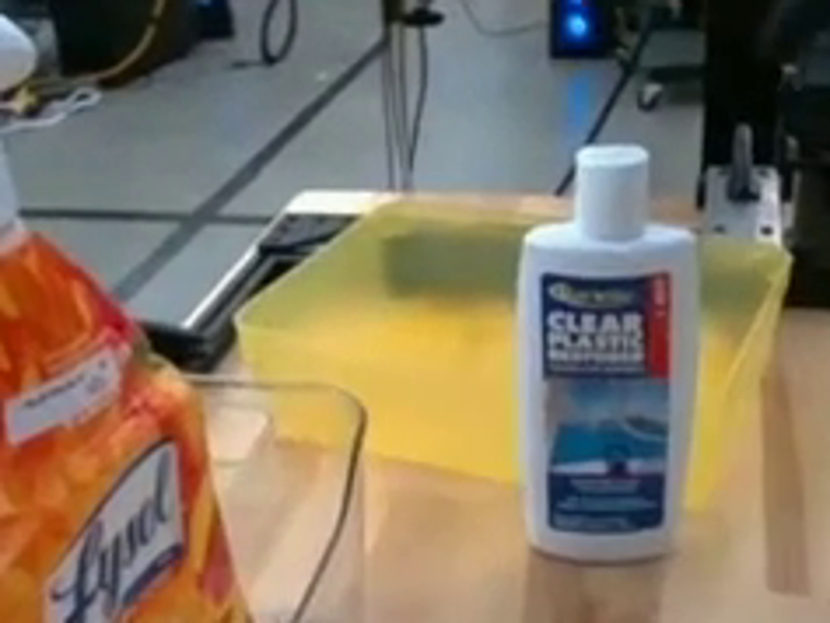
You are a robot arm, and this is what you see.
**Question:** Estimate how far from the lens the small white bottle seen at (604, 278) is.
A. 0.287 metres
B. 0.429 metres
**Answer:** B

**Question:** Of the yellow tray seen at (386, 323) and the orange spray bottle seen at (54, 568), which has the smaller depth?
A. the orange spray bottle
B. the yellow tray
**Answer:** A

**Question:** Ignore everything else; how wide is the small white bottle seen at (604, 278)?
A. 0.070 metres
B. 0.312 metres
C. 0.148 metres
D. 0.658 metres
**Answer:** A

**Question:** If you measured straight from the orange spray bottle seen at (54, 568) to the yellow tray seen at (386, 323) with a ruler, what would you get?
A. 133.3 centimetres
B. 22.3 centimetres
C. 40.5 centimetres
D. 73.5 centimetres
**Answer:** C

